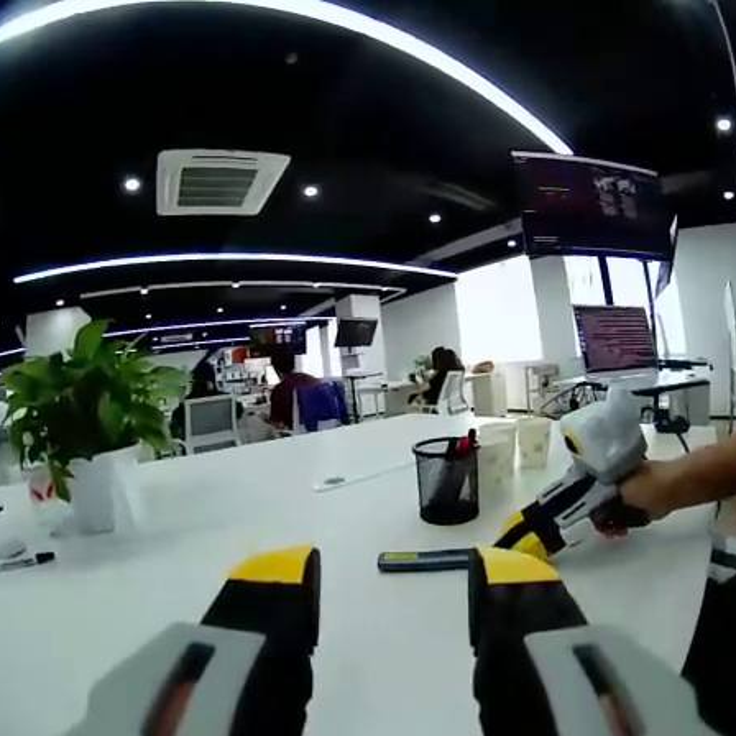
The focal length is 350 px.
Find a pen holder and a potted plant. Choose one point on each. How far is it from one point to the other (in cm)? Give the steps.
Pen holder: at (449, 492), depth: about 40.9 cm
Potted plant: at (97, 419), depth: about 34.1 cm
Offset in the image plane: about 47.0 cm
Depth offset = 40.9 - 34.1 = 6.8 cm
Total distance = sqrt(offset in the image plane^2 + depth offset^2) = sqrt(47.0^2 + 6.8^2) = 47.5 cm
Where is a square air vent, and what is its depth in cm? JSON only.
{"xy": [201, 181], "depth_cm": 189.2}
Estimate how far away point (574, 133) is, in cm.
190.2
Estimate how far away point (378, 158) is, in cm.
251.7
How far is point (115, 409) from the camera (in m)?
0.376
